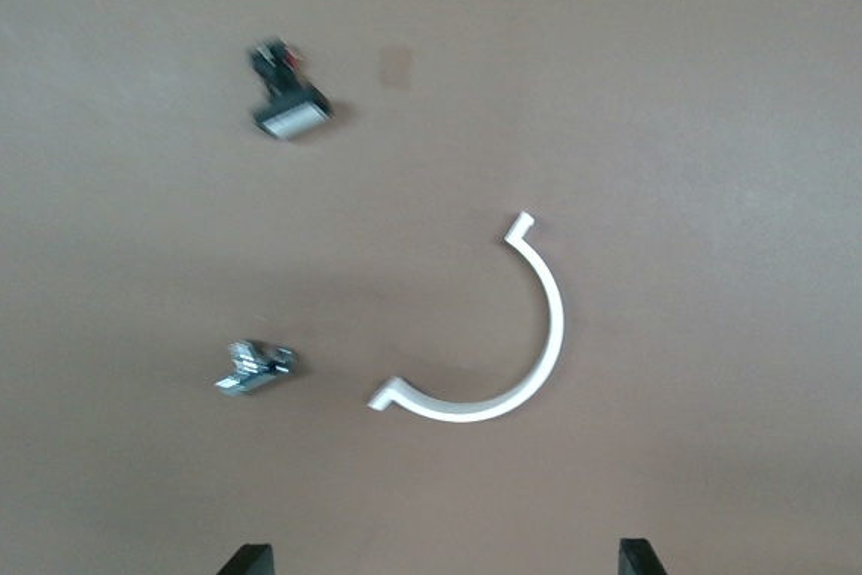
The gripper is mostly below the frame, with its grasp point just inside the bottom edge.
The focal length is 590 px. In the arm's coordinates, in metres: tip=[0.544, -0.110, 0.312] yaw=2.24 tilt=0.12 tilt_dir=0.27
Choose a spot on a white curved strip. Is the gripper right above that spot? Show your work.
White curved strip: at (399, 391)
Where the gripper would land: (491, 334)
Gap right in the picture: about -0.074 m
Gap up in the picture: about -0.042 m
Picture right, in the arm's axes = (cos(yaw), sin(yaw)) = (cos(2.24), sin(2.24)) = (-0.620, 0.784)
Picture up, in the arm's axes = (-sin(yaw), cos(yaw)) = (-0.784, -0.620)
Move = gap right * picture right + gap up * picture up = -0.074 * (-0.620, 0.784) + (-0.042) * (-0.784, -0.620) = (0.079, -0.032) m
New position = tip + move = (0.544, -0.110) + (0.079, -0.032) = (0.623, -0.142) m
Distance to move = sqrt(0.079^2 + (-0.032)^2) = 0.085 m
Lined up (within 0.02 m)? 0.085 >= 0.02, so no
